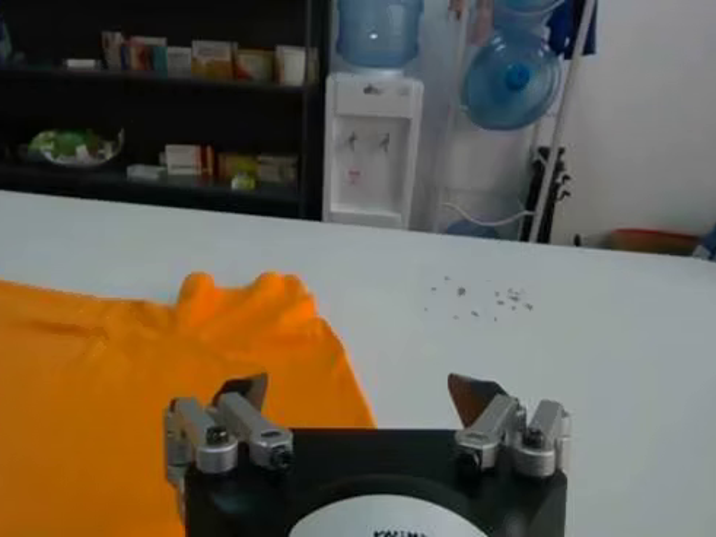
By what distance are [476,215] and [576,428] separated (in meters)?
1.614

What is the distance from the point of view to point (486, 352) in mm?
436

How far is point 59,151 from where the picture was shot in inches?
68.98

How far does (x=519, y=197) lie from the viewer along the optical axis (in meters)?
1.880

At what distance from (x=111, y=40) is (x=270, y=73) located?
24.37 inches

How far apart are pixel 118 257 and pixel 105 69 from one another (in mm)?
1515

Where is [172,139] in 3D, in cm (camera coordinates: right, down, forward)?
(-74.6, -51.8, 191.2)

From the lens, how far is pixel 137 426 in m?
0.332

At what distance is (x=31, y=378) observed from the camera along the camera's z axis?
0.364m

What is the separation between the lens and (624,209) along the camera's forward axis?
1891 mm

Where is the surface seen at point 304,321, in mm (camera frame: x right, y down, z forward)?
(-51, 50, 450)

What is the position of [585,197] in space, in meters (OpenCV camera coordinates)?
(0.868, -0.270, 1.883)

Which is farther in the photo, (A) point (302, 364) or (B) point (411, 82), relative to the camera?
(B) point (411, 82)

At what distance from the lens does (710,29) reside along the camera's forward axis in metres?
1.610

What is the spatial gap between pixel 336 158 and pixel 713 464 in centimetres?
134.0

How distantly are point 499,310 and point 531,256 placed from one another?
15.1 centimetres

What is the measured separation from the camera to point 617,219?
1.911 metres

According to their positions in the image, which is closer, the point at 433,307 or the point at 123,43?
the point at 433,307

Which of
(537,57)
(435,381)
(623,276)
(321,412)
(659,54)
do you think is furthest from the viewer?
(659,54)

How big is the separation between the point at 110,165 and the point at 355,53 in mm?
1083

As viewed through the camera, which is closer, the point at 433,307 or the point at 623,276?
the point at 433,307

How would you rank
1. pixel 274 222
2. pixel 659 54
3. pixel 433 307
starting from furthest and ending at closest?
1. pixel 659 54
2. pixel 274 222
3. pixel 433 307

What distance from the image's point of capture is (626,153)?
179.8cm
